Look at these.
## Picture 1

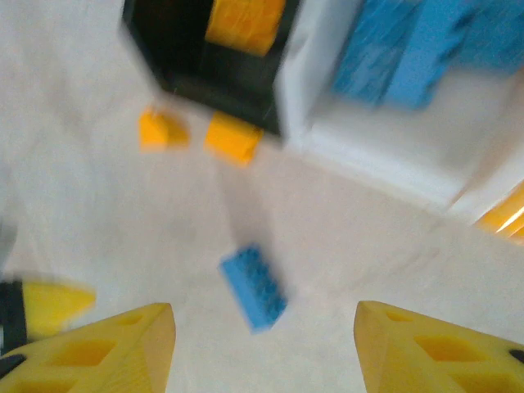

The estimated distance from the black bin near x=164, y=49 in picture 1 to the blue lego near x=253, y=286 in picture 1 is 193 millimetres.
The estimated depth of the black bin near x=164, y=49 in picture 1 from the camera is 239 millimetres.
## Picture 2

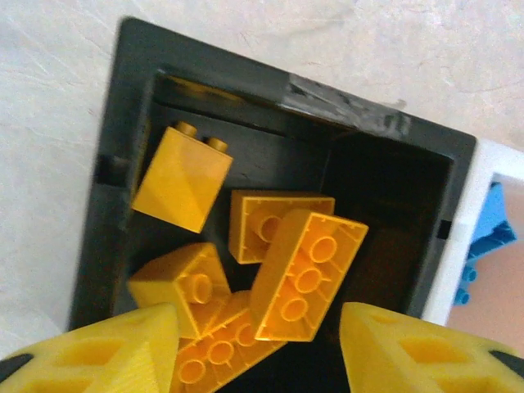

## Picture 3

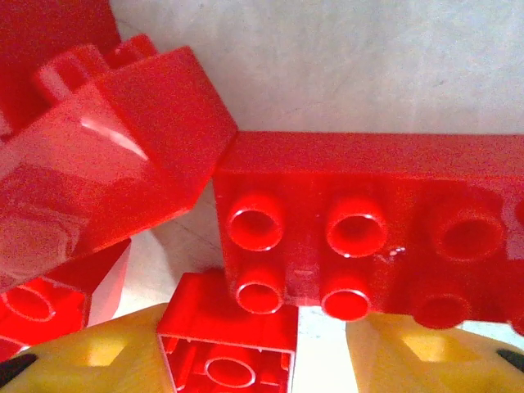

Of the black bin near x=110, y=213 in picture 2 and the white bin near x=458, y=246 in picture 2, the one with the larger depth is the white bin.
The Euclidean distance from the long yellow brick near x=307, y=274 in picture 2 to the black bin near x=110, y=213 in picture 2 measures 85 millimetres.
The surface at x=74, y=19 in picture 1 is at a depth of 335 millimetres.
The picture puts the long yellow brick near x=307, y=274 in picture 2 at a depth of 138 millimetres.
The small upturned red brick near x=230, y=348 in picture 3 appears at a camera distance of 75 millimetres.
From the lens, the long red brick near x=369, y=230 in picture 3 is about 51 millimetres away.
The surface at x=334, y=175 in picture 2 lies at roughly 174 millimetres from the camera.
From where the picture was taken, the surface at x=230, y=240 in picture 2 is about 166 millimetres away.
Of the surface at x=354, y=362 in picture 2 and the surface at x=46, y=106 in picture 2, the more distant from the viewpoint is the surface at x=46, y=106 in picture 2.
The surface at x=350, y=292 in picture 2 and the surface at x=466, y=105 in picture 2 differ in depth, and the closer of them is the surface at x=350, y=292 in picture 2.
